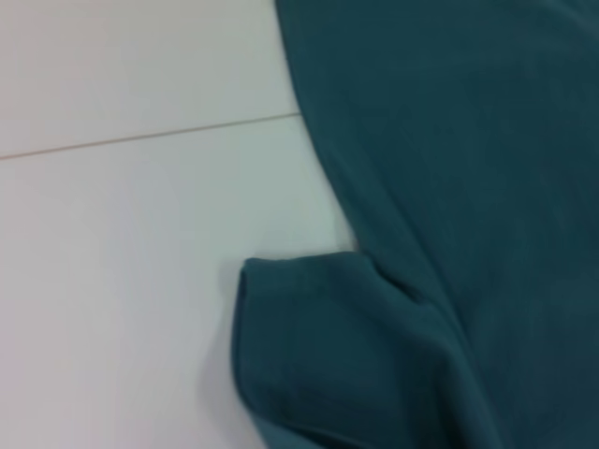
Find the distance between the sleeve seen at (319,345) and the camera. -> approx. 9.5 inches
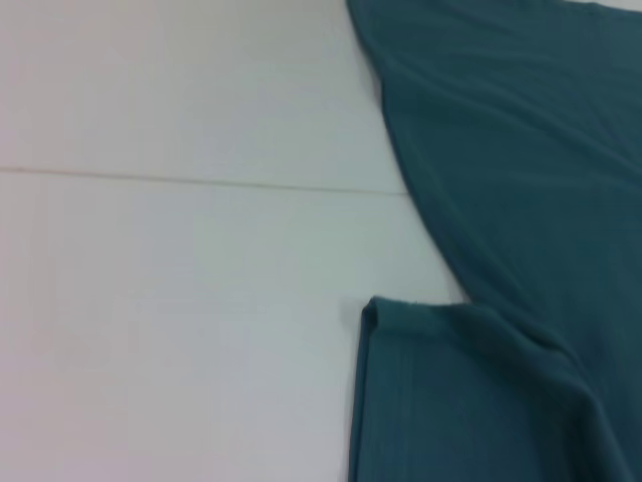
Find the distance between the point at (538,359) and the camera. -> approx. 10.1 inches
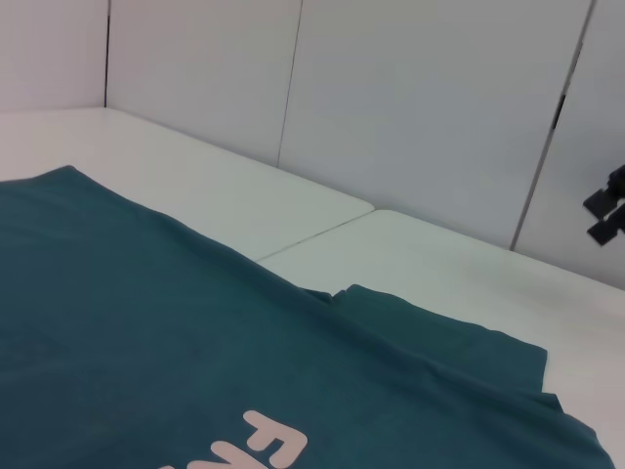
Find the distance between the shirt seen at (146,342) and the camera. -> approx. 17.7 inches
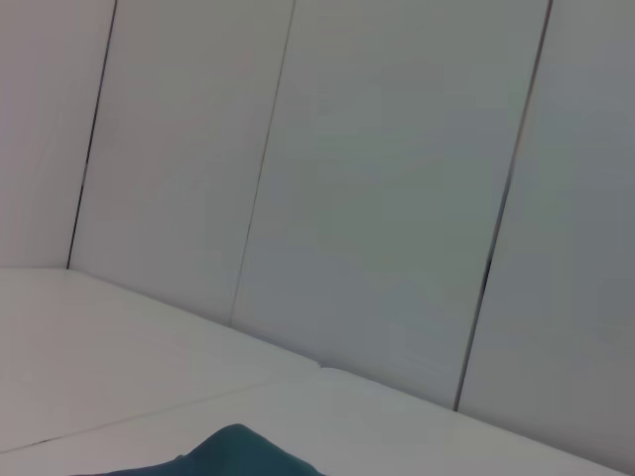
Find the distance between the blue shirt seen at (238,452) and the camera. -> approx. 15.1 inches
